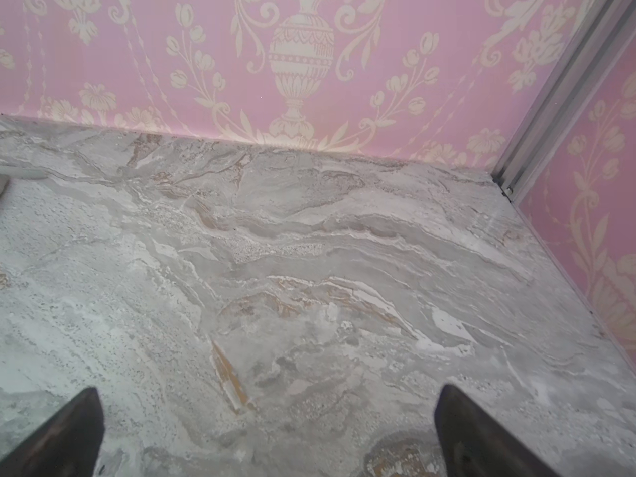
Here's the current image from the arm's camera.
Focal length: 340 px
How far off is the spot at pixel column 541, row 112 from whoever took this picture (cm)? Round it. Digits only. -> 47
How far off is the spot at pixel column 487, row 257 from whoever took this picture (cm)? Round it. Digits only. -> 38
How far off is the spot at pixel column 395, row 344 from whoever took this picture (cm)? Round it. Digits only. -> 29
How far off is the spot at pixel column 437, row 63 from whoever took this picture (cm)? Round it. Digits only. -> 43
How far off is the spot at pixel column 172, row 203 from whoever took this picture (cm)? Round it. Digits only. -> 34
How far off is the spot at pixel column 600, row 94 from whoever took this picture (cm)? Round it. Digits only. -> 43
